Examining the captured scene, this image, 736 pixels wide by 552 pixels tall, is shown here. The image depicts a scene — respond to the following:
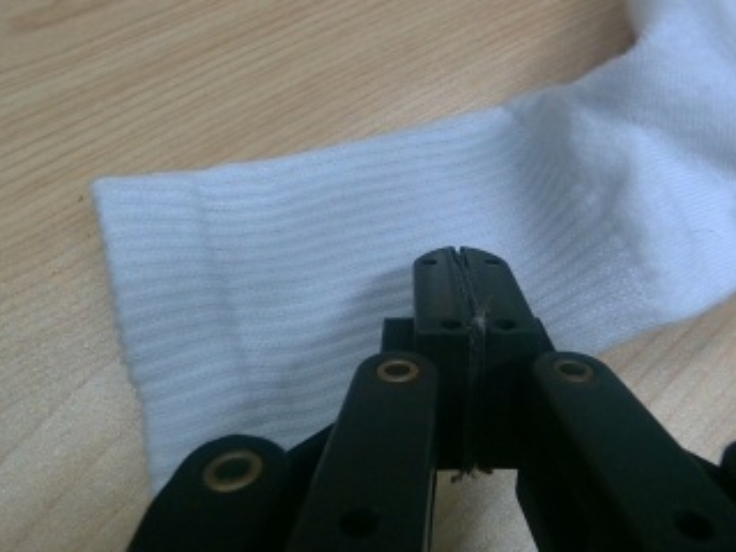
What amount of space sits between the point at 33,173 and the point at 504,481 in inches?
5.05

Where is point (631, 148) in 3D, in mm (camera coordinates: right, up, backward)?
(64, 31, -115)

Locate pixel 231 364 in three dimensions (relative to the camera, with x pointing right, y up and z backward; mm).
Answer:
(-29, -19, -108)

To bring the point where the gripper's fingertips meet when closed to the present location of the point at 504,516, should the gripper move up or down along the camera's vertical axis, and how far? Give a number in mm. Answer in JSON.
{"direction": "down", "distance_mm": 41}

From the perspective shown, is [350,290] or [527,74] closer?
[350,290]

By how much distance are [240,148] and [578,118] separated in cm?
8.7

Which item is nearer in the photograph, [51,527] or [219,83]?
[51,527]

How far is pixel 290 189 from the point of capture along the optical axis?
0.406ft

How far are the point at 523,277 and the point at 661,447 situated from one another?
0.163 ft

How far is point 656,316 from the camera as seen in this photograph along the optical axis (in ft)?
0.34

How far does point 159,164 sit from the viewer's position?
12.6cm

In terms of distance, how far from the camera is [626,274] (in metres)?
0.10

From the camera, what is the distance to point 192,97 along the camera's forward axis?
5.23 inches

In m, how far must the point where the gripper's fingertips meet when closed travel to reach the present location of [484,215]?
0.03

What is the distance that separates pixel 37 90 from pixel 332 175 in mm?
78

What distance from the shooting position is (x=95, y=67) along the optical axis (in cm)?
13.6

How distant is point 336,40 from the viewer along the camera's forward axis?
0.463 ft

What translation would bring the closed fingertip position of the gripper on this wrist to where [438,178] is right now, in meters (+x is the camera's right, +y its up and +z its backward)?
(-0.001, 0.032, -0.013)

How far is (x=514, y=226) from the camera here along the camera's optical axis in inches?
4.51

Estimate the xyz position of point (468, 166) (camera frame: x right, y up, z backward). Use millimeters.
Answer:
(26, 28, -127)

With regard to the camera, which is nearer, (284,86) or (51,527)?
(51,527)

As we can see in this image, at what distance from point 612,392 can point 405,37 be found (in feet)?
0.38

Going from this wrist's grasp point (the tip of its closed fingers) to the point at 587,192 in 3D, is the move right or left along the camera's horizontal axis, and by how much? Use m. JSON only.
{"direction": "right", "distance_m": 0.030}

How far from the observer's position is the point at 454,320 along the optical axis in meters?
0.08

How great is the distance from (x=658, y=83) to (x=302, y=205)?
0.304ft
